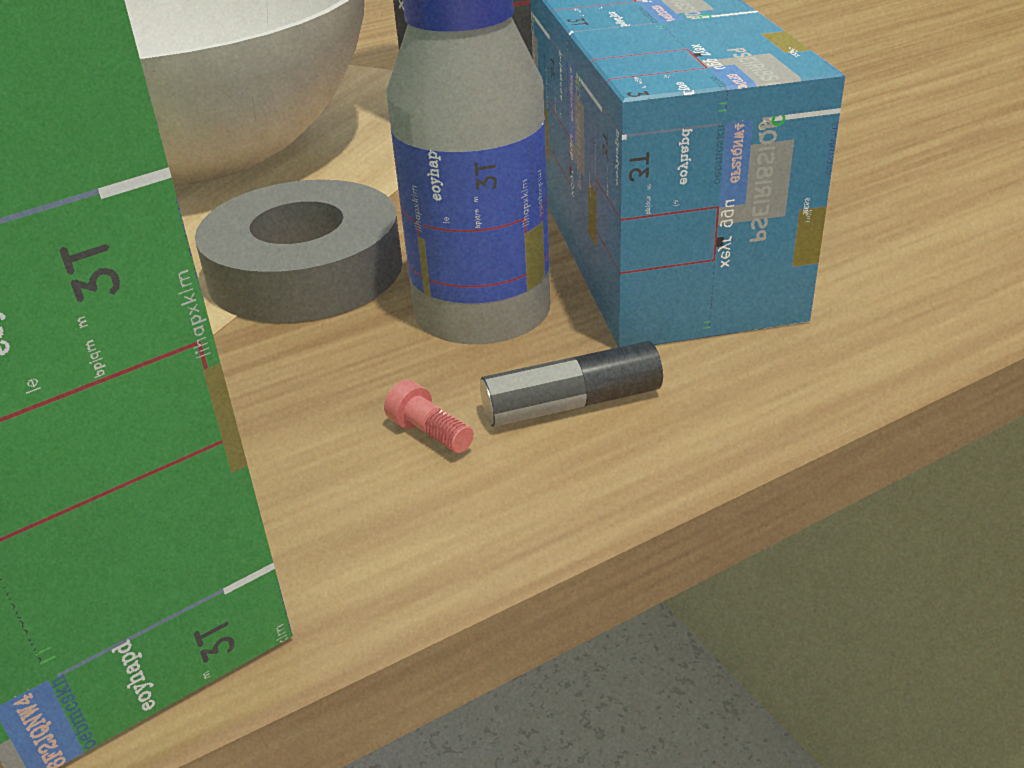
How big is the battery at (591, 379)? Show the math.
Physical span ≈ 5.1 cm
Edges: (482, 403), (661, 364)
Apparent span = √((661 − 482)² + (403 − 364)²) = 183 px
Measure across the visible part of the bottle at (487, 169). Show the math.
Physical span ≈ 4.3 cm
Edges: (396, 173), (545, 168)
Apparent span = √((545 − 396)² + (173 − 168)²) = 149 px
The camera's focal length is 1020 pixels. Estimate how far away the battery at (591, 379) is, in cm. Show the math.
Distance from the camera = focal length × physical span ÷ apparent span = 1020 × 5.1 ÷ 183 = 28.4 cm
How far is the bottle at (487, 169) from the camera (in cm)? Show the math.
Distance from the camera = focal length × physical span ÷ apparent span = 1020 × 4.3 ÷ 149 = 29.4 cm
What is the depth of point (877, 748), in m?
1.069
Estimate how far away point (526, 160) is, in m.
0.289
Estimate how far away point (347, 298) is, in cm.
33.4
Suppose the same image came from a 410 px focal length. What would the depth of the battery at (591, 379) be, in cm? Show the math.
Distance from the camera = focal length × physical span ÷ apparent span = 410 × 5.1 ÷ 183 = 11.4 cm
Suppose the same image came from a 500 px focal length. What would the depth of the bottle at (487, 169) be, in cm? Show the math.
Distance from the camera = focal length × physical span ÷ apparent span = 500 × 4.3 ÷ 149 = 14.4 cm
